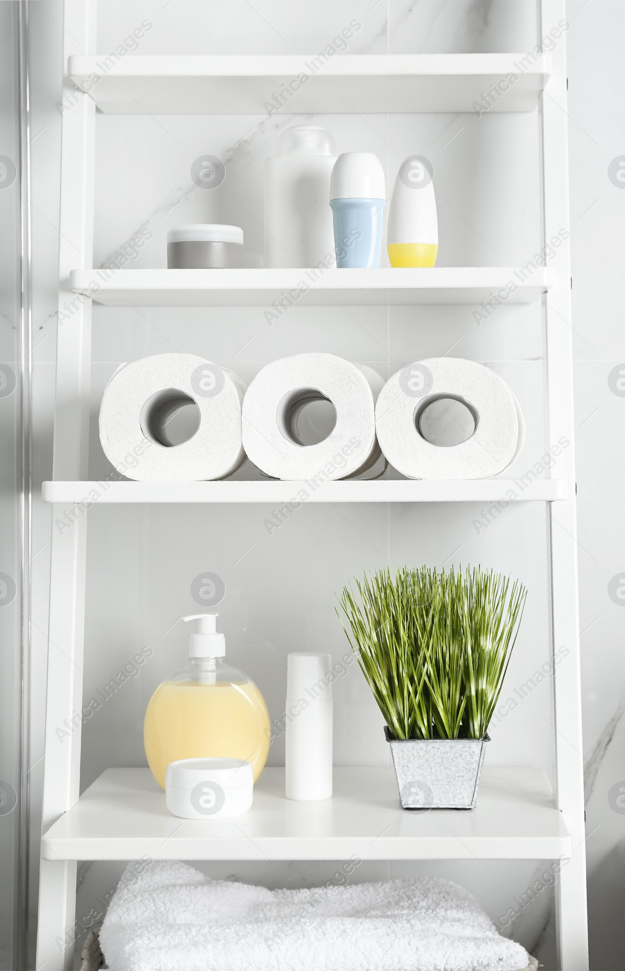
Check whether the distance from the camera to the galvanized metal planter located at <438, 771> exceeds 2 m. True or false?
false
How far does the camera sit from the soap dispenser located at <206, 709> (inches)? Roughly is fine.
around 41 in
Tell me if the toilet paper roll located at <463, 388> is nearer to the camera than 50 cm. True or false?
false
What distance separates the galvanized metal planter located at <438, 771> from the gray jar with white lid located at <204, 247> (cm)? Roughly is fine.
around 46 cm
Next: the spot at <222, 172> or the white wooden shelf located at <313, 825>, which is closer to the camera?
the white wooden shelf located at <313, 825>
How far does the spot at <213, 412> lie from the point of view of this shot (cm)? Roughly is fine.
around 101 cm
